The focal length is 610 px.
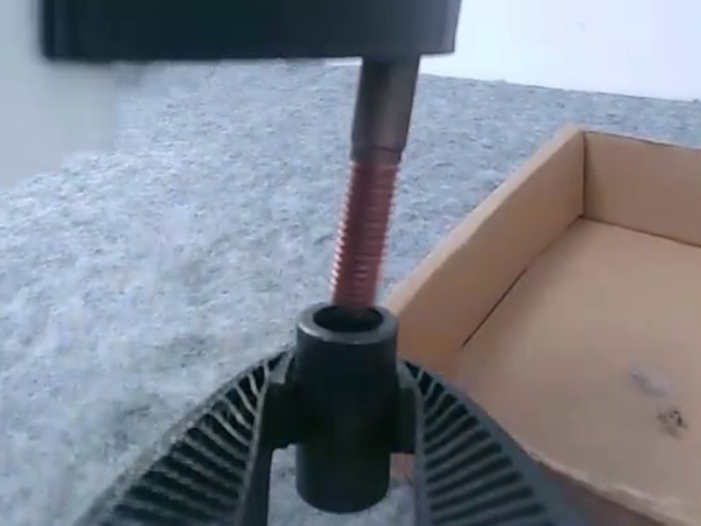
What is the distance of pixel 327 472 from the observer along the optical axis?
11.2 centimetres

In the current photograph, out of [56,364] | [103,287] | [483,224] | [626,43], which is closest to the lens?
[483,224]

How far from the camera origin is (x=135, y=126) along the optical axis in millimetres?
418

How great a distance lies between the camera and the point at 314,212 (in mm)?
294

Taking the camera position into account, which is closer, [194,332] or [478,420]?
[478,420]

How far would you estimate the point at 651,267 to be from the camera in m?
0.226

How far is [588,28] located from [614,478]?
311 mm

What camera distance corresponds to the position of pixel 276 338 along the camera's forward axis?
219 millimetres

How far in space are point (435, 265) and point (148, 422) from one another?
0.100 m

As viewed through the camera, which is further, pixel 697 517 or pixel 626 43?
pixel 626 43

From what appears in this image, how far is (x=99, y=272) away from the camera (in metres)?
0.267

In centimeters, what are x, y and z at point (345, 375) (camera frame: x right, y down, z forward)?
(-0.1, 1.9, 10.5)

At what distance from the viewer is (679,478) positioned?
155mm

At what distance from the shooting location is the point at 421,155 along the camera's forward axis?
337 millimetres

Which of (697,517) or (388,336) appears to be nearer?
(388,336)

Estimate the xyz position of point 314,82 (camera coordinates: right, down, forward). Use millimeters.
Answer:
(-27, -136, 463)

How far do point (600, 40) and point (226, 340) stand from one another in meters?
0.305

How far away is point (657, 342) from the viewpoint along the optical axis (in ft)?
0.638

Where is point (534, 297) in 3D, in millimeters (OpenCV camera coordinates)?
(66, 12, 219)

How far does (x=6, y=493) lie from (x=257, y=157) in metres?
0.222

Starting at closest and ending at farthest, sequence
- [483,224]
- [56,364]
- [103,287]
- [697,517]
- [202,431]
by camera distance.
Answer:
[202,431] → [697,517] → [483,224] → [56,364] → [103,287]

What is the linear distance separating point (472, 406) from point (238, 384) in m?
0.040

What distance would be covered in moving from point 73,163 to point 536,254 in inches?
10.94
